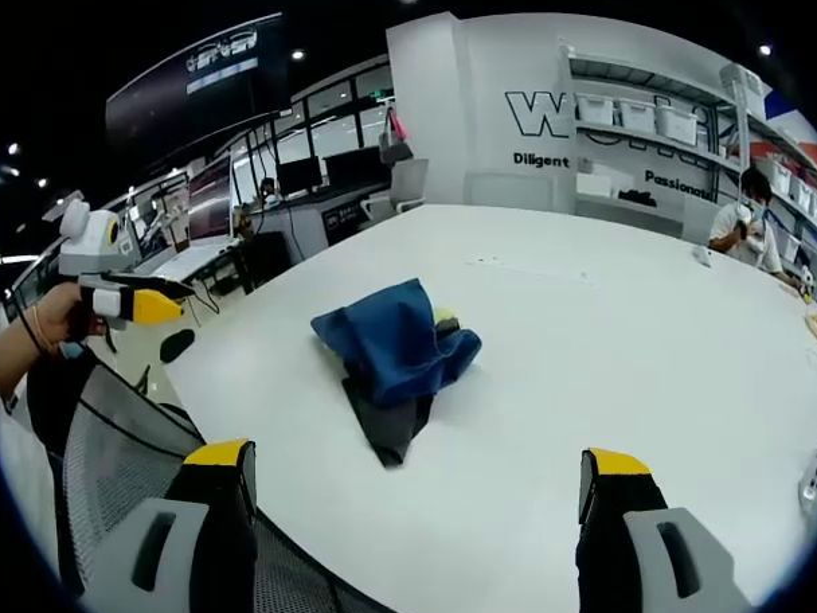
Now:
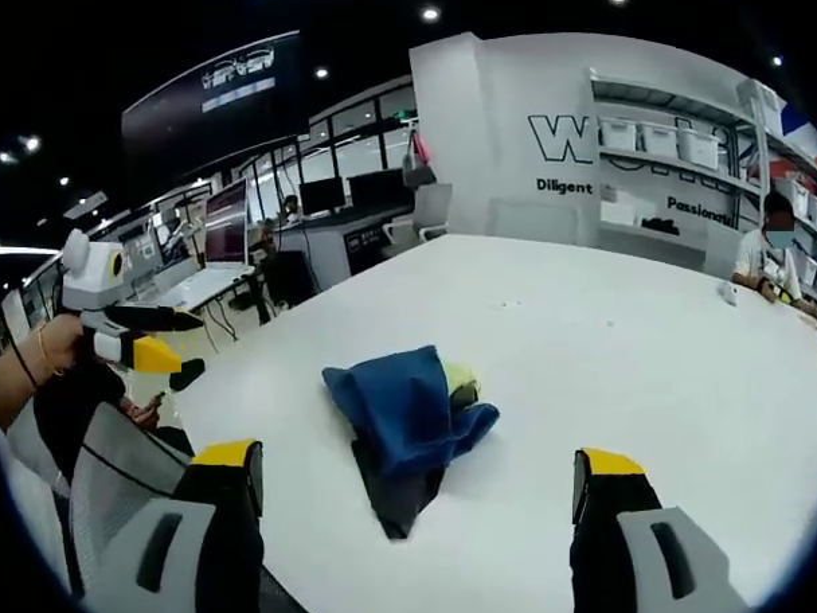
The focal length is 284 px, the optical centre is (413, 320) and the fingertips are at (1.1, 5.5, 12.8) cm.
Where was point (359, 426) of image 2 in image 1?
[351, 360]
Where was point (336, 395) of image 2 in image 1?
[327, 337]
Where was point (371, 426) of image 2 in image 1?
[363, 357]
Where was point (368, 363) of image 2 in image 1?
[357, 303]
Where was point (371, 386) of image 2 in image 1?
[362, 318]
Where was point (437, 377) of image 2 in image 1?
[423, 303]
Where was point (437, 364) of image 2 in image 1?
[421, 292]
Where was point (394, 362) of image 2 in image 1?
[382, 296]
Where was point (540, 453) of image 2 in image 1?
[523, 388]
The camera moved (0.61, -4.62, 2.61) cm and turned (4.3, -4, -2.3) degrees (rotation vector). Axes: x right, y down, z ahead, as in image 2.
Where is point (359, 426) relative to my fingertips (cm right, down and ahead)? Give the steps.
In image 1: (351, 360)
Lens distortion: too large to triangulate
Estimated depth: about 27.3 cm
Right of the camera: about -5.5 cm
Down from the camera: about 10.9 cm
From the fingertips = (right, down, depth) - fingertips = (-5.5, 10.9, 27.3) - (1.1, 5.5, 12.8) = (-6.6, 5.4, 14.5) cm
Would closing now pinch that exact spot? no
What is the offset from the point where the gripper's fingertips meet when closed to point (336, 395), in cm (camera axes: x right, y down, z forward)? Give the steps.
In image 1: (327, 337)
Lens distortion: too large to triangulate
Estimated depth: about 32.1 cm
Right of the camera: about -9.1 cm
Down from the camera: about 9.0 cm
From the fingertips = (right, down, depth) - fingertips = (-9.1, 9.0, 32.1) - (1.1, 5.5, 12.8) = (-10.2, 3.5, 19.3) cm
Would closing now pinch that exact spot? no
